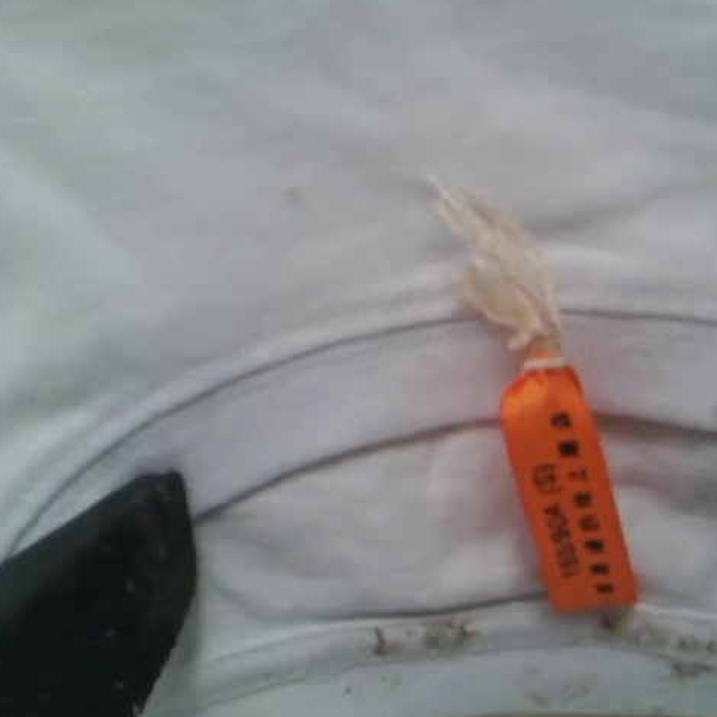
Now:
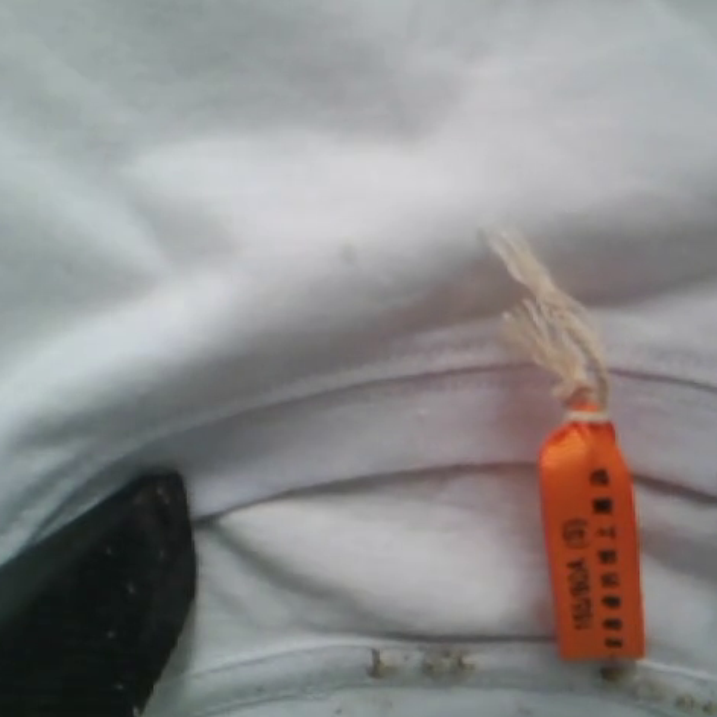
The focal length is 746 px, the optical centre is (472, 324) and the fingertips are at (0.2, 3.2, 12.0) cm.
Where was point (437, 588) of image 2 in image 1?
[433, 557]
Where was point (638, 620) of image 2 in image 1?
[626, 563]
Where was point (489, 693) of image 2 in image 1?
[495, 657]
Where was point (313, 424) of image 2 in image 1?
[291, 393]
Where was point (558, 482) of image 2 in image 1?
[521, 431]
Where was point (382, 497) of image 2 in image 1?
[372, 467]
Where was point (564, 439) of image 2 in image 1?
[522, 388]
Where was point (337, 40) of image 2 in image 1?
out of view
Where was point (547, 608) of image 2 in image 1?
[537, 562]
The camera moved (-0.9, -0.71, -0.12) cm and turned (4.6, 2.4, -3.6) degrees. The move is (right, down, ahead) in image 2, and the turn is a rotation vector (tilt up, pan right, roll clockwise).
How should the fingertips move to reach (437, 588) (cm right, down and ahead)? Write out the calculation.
Match in image 1: (433, 557)
Lens distortion: small
Without the rotation = (433, 557) rotated by (-4.6, -2.4, 3.6) degrees = (383, 621)
Disparity in x = 383 − 437 = -54 px
Pixels from centre = 383 − 472 = -89 px
Depth = (focal length × move right − pixels from centre × move ahead) ÷ disparity = (746 × (-0.9) − (-89) × (-0.12)) ÷ (-54) = (-671.4 − 10.68) ÷ (-54) = -682.08 ÷ (-54) = 12.6 cm
Right of the camera = (x − centre x) × depth ÷ focal length = (437 − 472) × 12.6 ÷ 746 = -0.6 cm
Down from the camera = (y − centre y) × depth ÷ focal length = (588 − 324) × 12.6 ÷ 746 = 4.5 cm
From the fingertips = (right, down, depth) − fingertips = (-0.6, 4.5, 12.6) − (0.2, 3.2, 12.0) = (-0.8, 1.3, 0.6) cm
If I closed now, would that point be between the fingertips? maybe
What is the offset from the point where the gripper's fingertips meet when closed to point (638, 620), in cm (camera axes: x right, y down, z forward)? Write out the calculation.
Match in image 1: (626, 563)
Lens distortion: small
Without the rotation = (626, 563) rotated by (-4.6, -2.4, 3.6) degrees = (580, 637)
Disparity in x = 580 − 638 = -58 px
Pixels from centre = 580 − 472 = 108 px
Depth = (focal length × move right − pixels from centre × move ahead) ÷ disparity = (746 × (-0.9) − 108 × (-0.12)) ÷ (-58) = (-671.4 − (-12.96)) ÷ (-58) = -658.44 ÷ (-58) = 11.4 cm
Right of the camera = (x − centre x) × depth ÷ focal length = (638 − 472) × 11.4 ÷ 746 = 2.5 cm
Down from the camera = (y − centre y) × depth ÷ focal length = (620 − 324) × 11.4 ÷ 746 = 4.5 cm
From the fingertips = (right, down, depth) − fingertips = (2.5, 4.5, 11.4) − (0.2, 3.2, 12.0) = (2.3, 1.3, -0.6) cm
If I closed now, would that point be between the fingertips? maybe
